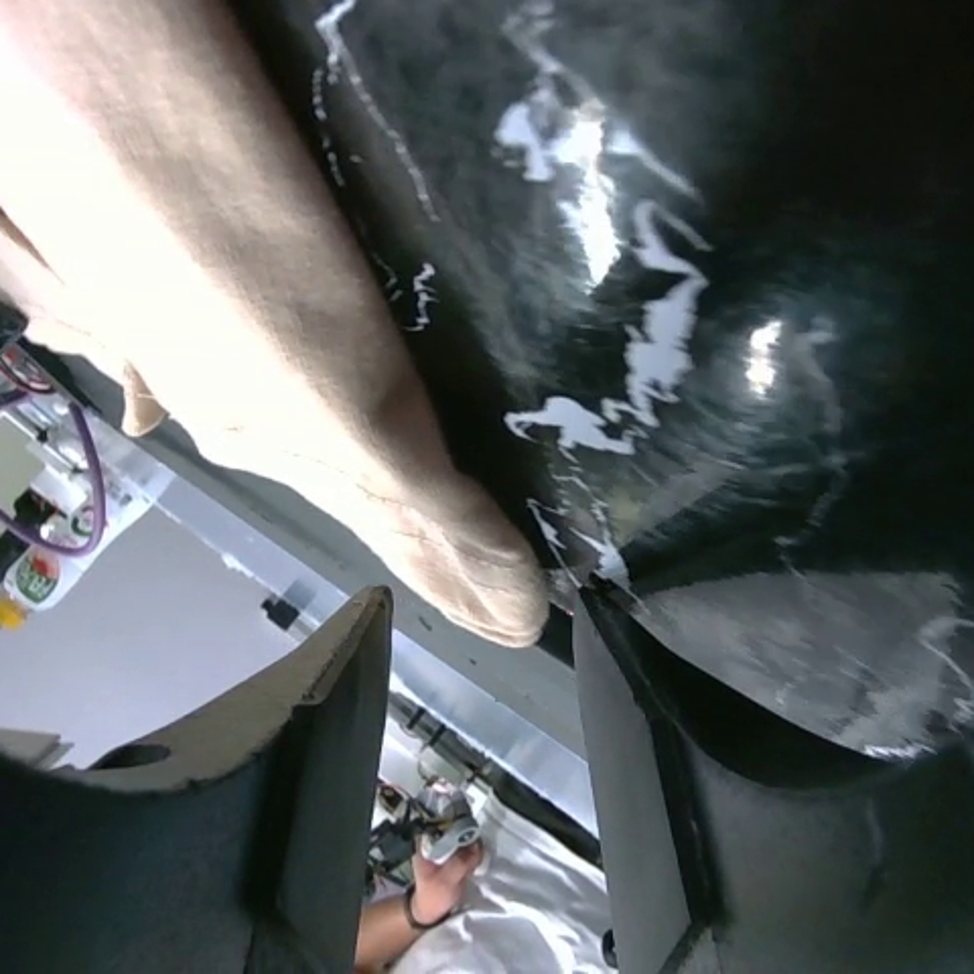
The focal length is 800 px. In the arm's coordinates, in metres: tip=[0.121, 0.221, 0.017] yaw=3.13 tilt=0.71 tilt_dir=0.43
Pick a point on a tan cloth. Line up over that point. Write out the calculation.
Tan cloth: at (102, 161)
Where the gripper would land: (482, 598)
Error right in the image: about -0.044 m
Error up in the image: about 0.083 m
Image right, in the arm's axes = (cos(yaw), sin(yaw)) = (cos(3.13), sin(3.13)) = (-1.000, 0.012)
Image up, in the arm's axes = (-sin(yaw), cos(yaw)) = (-0.012, -1.000)
Move = error right * image right + error up * image up = -0.044 * (-1.000, 0.012) + 0.083 * (-0.012, -1.000) = (0.043, -0.084) m
Target = tip + move = (0.121, 0.221) + (0.043, -0.084) = (0.164, 0.137) m
Length of the move = sqrt(0.043^2 + (-0.084)^2) = 0.094 m
Lined up before the move (within 0.02 m)? 0.094 >= 0.02, so no
